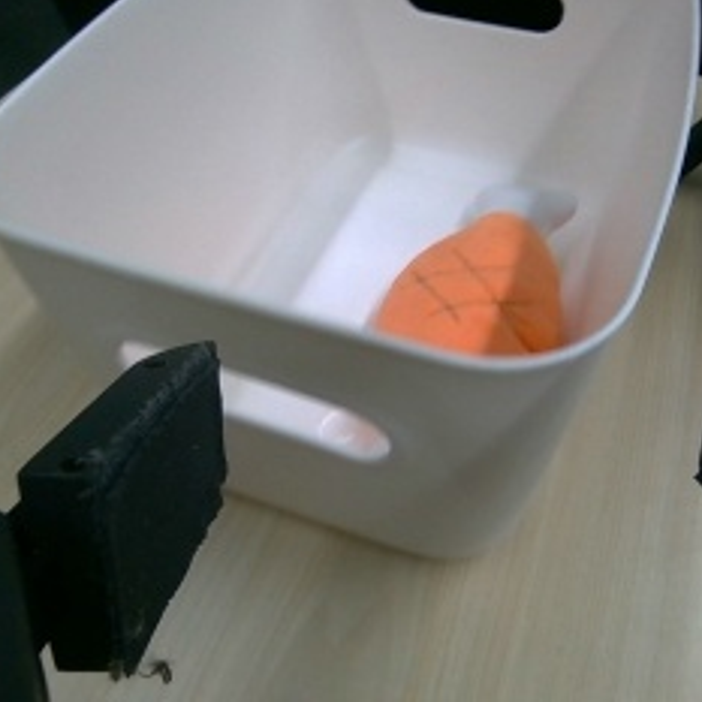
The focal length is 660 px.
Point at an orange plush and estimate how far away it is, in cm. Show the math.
Location: (474, 293)
Opposite edges: (396, 283), (558, 283)
Size in pixels = 558 - 396 = 162 px
Real size ~ 7.1 cm
Distance from the camera = focal length * real size / size in pixels = 660 * 7.1 / 162 = 28.9 cm
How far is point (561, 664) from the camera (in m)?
0.239
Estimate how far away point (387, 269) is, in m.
0.349
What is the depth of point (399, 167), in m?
0.396
